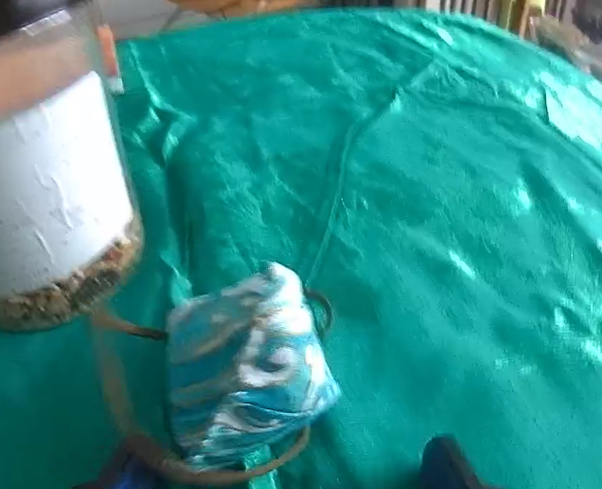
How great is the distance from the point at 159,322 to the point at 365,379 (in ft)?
0.232

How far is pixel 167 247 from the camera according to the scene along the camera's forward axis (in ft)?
0.575

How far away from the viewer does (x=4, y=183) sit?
0.110 meters

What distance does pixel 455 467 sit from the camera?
0.088 meters

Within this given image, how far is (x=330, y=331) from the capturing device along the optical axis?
0.146 metres

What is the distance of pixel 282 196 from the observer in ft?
0.658

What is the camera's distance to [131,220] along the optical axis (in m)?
0.166

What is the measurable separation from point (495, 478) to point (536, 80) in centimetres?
37.2

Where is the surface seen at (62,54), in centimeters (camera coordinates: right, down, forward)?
(-6.6, -5.7, 10.9)

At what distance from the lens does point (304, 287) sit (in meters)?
0.160

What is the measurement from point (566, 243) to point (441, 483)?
0.465ft

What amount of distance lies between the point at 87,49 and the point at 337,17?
423mm

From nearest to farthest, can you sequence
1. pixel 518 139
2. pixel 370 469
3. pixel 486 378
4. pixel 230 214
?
pixel 370 469
pixel 486 378
pixel 230 214
pixel 518 139

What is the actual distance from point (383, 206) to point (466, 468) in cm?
12.8

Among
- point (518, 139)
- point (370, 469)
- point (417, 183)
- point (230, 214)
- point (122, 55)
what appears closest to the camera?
point (370, 469)

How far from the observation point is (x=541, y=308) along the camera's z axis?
155 mm

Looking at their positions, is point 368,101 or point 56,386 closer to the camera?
point 56,386

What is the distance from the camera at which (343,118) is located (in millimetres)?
262

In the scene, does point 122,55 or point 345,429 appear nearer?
point 345,429

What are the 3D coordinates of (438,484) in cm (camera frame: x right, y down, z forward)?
(3.4, 5.6, 9.4)

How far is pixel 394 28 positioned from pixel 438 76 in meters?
0.151

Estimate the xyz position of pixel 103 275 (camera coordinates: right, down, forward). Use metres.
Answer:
(-0.071, 0.009, 0.153)

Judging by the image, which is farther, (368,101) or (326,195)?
(368,101)
